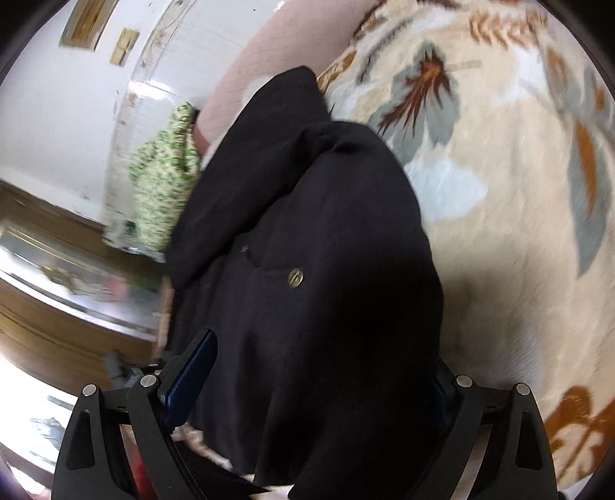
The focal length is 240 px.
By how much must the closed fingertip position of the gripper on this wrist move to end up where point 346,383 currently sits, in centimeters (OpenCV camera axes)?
(1.7, 1.3, -4.0)

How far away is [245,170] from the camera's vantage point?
10.09 inches

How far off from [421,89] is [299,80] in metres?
0.21

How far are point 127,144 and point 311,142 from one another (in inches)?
43.15

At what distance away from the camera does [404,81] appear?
0.523 ft

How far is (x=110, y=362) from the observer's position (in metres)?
0.29

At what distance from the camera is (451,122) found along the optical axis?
0.364 ft

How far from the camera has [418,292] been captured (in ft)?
0.33

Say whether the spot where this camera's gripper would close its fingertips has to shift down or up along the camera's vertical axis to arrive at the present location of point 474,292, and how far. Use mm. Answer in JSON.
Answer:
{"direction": "up", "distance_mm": 25}

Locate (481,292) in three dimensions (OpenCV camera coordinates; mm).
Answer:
(77, 12, 81)

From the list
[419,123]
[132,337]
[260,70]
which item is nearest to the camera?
[419,123]

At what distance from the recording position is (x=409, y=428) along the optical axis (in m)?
0.07

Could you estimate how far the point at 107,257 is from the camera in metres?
1.01

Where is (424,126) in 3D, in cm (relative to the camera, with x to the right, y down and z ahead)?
(8.6, -9.8, 13.0)

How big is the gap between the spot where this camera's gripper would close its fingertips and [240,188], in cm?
19.6

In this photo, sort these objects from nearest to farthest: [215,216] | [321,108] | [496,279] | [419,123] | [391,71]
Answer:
[496,279], [419,123], [391,71], [321,108], [215,216]

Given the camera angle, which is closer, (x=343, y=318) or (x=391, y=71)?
(x=343, y=318)

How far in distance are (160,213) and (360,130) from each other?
76.3 centimetres

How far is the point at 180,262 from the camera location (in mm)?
380

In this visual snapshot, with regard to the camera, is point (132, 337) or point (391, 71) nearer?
point (391, 71)

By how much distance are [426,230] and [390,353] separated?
0.223ft

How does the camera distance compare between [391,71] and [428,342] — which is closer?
[428,342]

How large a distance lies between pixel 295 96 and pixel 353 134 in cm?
15.7

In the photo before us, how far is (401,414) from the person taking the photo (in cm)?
7.4

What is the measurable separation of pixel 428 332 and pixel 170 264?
1.530 feet

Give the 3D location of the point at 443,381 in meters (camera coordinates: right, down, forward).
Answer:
(0.053, 0.044, 0.070)

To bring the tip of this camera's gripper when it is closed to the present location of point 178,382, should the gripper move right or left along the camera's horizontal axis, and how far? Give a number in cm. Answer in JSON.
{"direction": "left", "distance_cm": 4.6}
